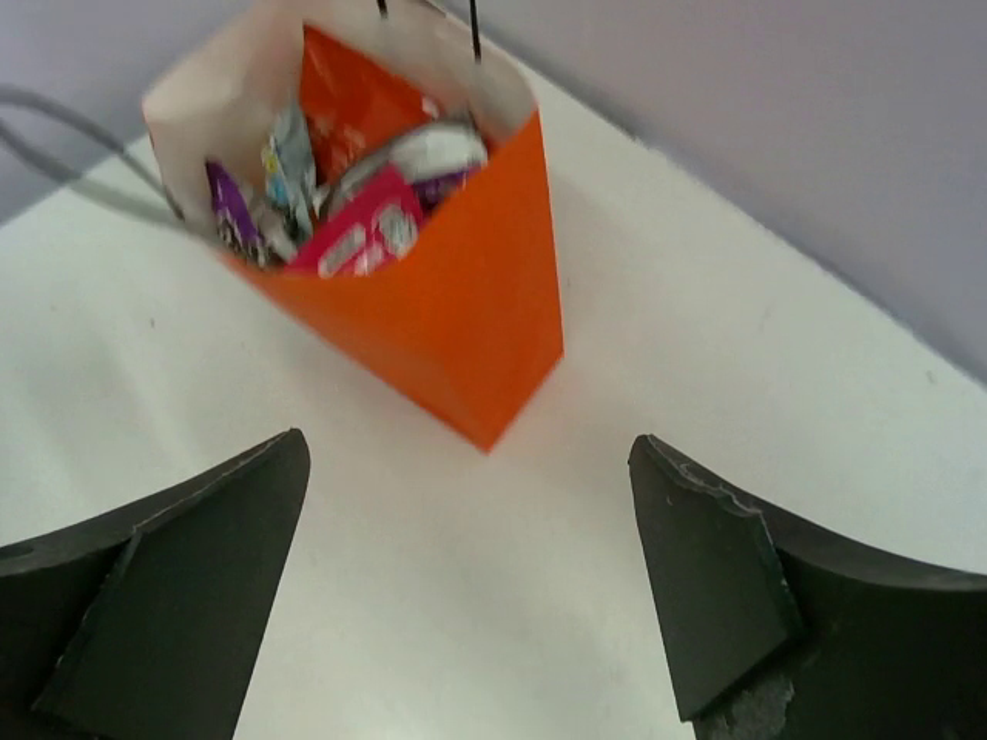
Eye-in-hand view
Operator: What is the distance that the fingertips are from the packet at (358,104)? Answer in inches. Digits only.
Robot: 12
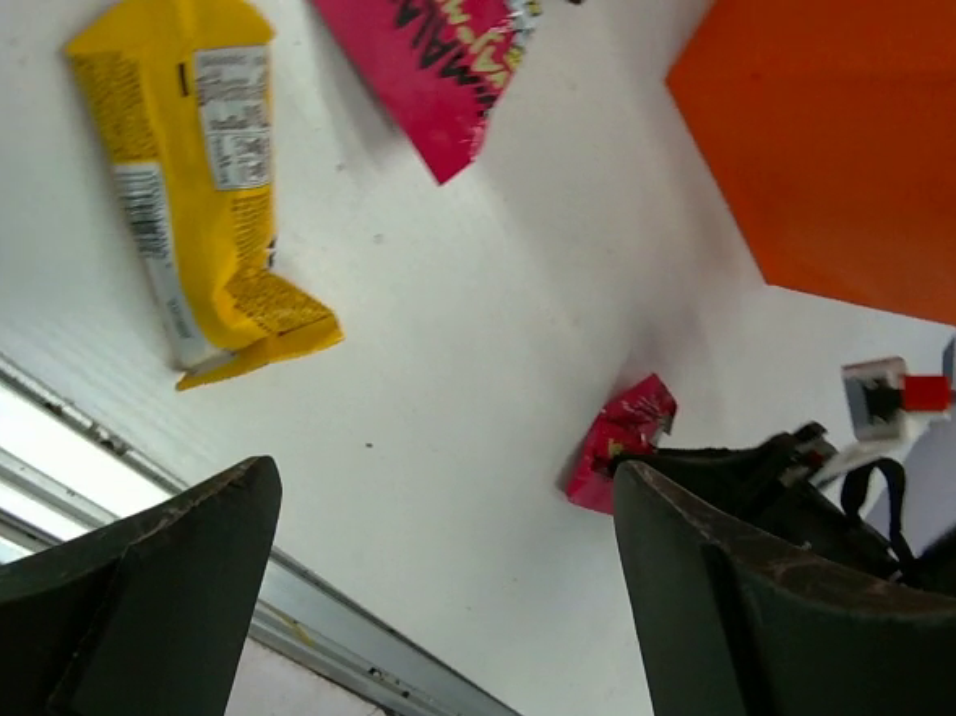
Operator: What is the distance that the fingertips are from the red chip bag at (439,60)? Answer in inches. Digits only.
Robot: 7
